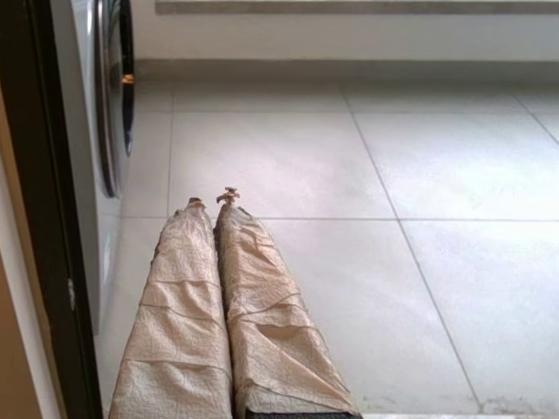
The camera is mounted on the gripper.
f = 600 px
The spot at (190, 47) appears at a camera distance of 2.10m.
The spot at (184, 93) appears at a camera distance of 2.11m.
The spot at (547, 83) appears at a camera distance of 2.33m.
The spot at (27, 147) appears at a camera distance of 0.55m.
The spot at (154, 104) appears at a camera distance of 2.04m.
